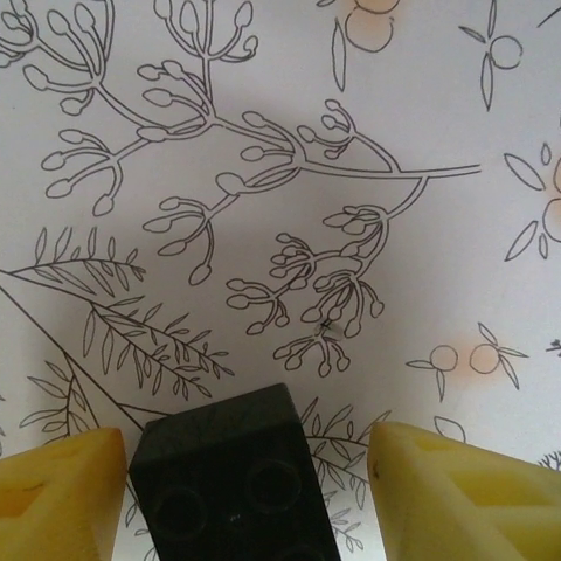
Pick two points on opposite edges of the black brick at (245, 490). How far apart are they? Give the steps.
Real span ≈ 3.1 cm
Edges: (145, 520), (315, 470)
Span in pixels = √((315 - 145)² + (520 - 470)²) = 177 px
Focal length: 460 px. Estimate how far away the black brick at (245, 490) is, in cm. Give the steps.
Depth = focal length × real span / span in pixels = 460 × 3.1 / 177 = 8.1 cm
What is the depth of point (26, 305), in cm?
9.4
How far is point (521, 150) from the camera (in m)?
0.093
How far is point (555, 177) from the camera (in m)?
0.094
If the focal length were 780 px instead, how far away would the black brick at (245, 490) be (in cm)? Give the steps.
Depth = focal length × real span / span in pixels = 780 × 3.1 / 177 = 13.7 cm
